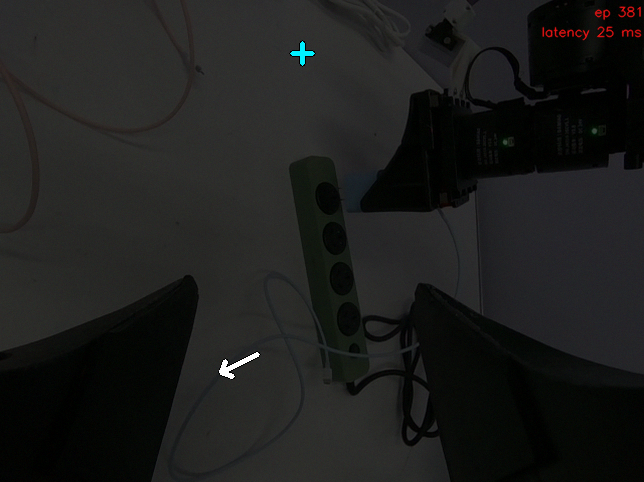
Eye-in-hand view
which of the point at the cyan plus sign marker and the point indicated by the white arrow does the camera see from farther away point at the cyan plus sign marker
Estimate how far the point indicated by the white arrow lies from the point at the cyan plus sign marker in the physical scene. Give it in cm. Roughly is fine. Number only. 38
